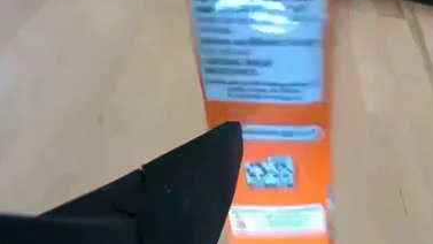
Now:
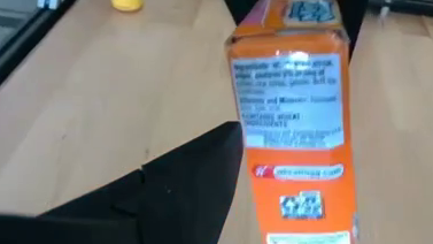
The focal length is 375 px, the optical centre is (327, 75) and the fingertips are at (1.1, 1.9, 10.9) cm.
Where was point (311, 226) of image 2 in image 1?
[280, 197]
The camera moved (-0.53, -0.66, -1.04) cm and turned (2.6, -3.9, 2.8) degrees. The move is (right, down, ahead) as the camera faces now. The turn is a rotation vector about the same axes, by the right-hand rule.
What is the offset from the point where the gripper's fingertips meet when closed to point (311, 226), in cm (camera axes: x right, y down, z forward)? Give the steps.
Match in image 1: (280, 197)
Lens distortion: small
Without the rotation = (280, 197) rotated by (-2.6, 3.9, -2.8) degrees = (312, 217)
Shift in y = 217 - 226 = -9 px, too small to triangulate
Estimated depth ≈ 14.7 cm
Right of the camera = (x - centre x) * depth / focal length = (311 - 327) * 14.7 / 375 = -0.6 cm
Down from the camera = (y - centre y) * depth / focal length = (226 - 75) * 14.7 / 375 = 5.9 cm
Offset = (right, down, depth) - fingertips = (-0.6, 5.9, 14.7) - (1.1, 1.9, 10.9) = (-1.7, 4.0, 3.8) cm
Between the fingers? no
